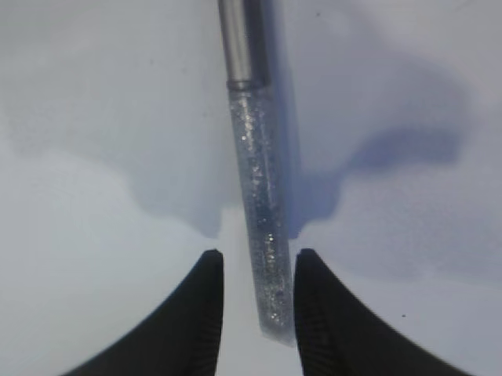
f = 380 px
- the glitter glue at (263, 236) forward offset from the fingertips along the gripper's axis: 0.014 meters
